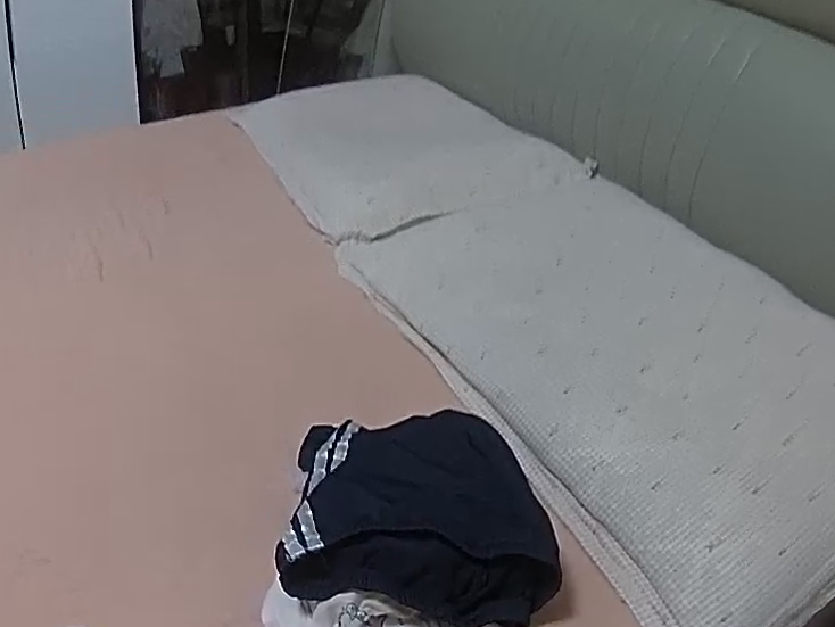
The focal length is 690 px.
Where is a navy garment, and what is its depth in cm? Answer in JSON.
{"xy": [420, 511], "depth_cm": 49.5}
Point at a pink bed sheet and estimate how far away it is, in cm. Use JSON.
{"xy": [66, 362], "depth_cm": 72.9}
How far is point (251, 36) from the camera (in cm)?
213.0
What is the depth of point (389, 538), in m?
0.471
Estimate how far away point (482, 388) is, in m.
0.702
